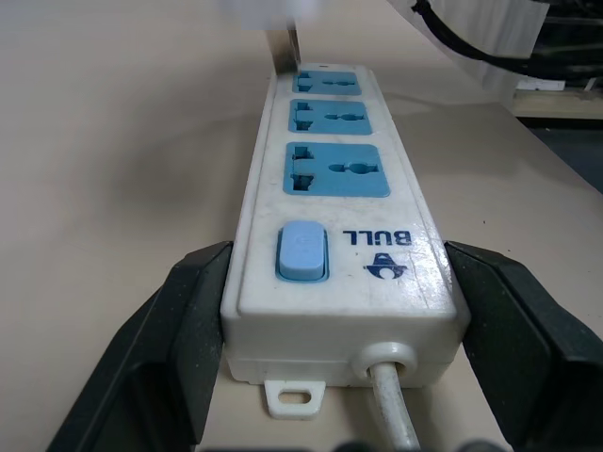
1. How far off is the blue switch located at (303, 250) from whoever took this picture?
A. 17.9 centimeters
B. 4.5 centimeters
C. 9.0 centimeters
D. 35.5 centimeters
C
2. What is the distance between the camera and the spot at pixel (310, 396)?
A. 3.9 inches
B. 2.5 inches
A
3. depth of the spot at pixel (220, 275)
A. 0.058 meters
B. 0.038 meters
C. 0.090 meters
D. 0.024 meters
C
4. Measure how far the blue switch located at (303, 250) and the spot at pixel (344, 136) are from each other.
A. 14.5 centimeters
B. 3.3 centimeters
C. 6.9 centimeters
C
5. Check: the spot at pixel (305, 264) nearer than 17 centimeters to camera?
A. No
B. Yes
B
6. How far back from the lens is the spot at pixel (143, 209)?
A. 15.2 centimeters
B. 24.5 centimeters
A
